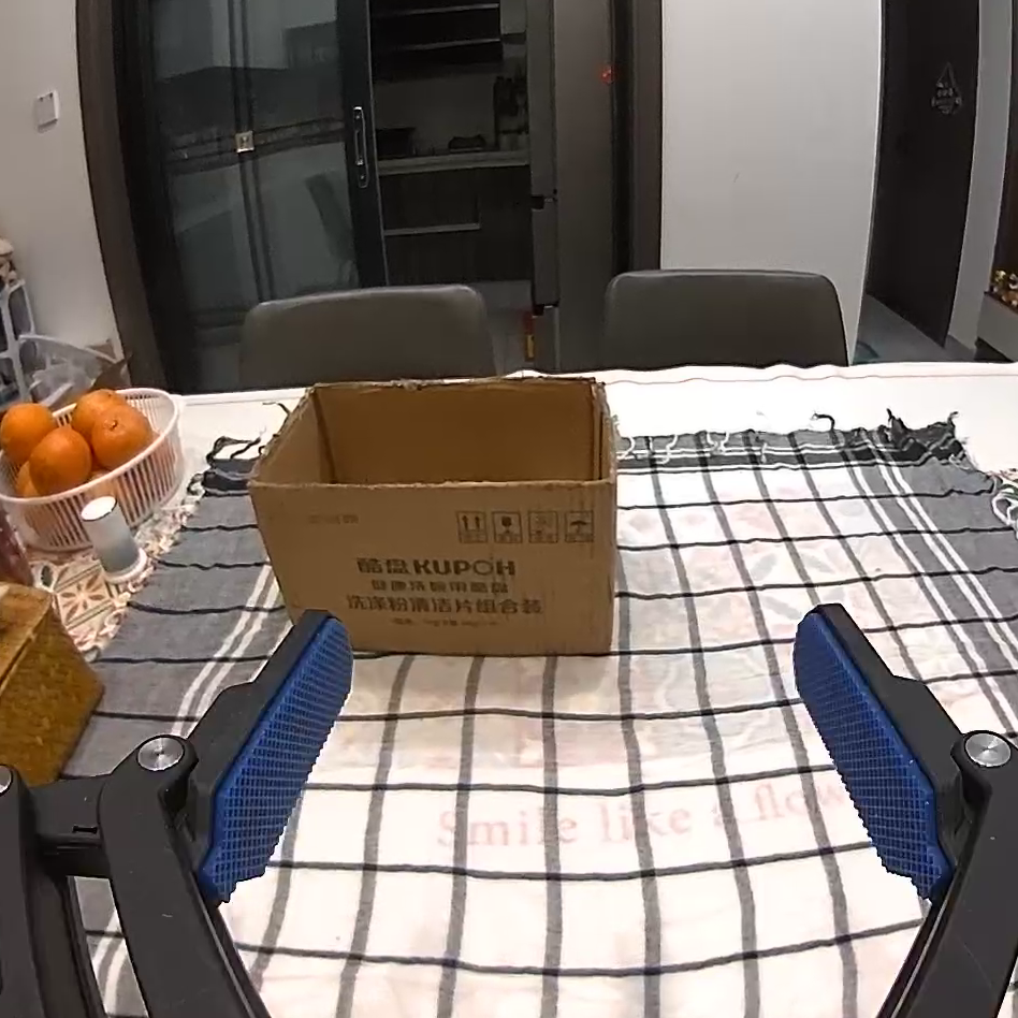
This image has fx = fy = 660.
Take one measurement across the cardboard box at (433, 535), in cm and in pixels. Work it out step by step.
Real size ≈ 20.4 cm
Opposite edges: (431, 382), (436, 653)
Size in pixels = √((436 - 431)² + (653 - 382)²) = 271 px
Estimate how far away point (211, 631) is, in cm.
46.1
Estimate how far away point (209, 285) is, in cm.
170.0
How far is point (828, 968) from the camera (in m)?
0.239
